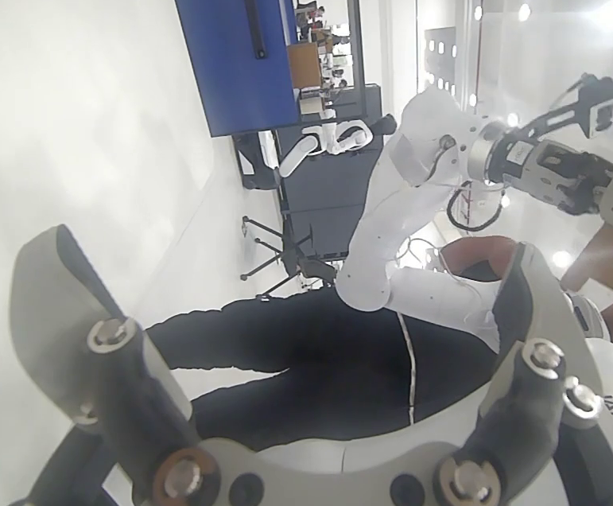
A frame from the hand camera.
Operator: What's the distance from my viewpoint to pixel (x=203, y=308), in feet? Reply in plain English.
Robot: It's about 7.7 feet away.
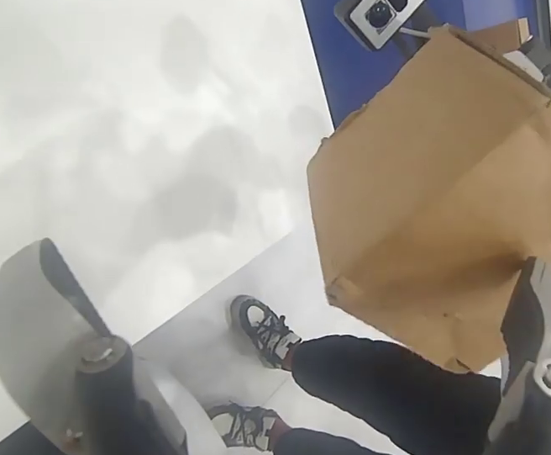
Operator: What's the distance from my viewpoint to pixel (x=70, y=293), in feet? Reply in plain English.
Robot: It's about 0.3 feet away.
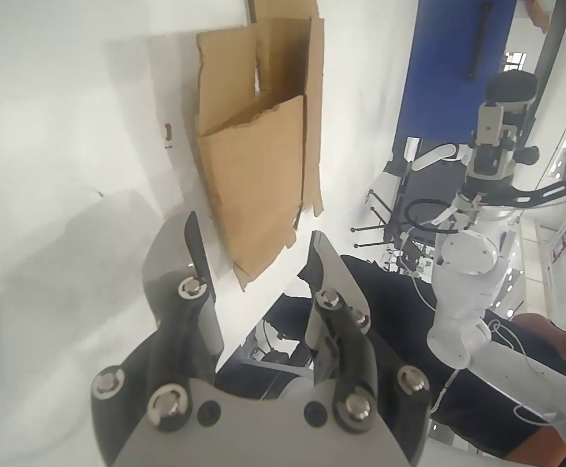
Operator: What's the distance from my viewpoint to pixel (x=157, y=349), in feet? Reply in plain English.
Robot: It's about 0.2 feet away.
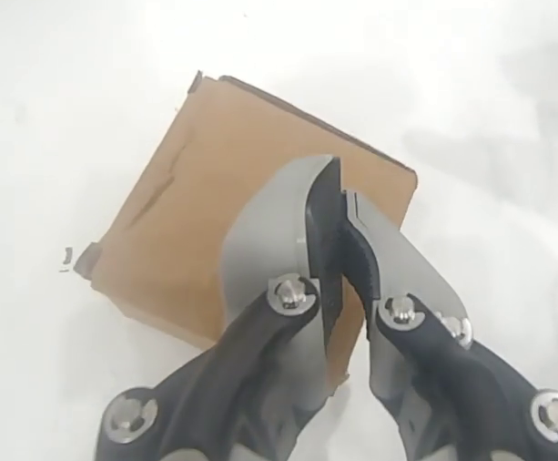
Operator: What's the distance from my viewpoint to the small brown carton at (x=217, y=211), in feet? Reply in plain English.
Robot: It's about 0.5 feet away.
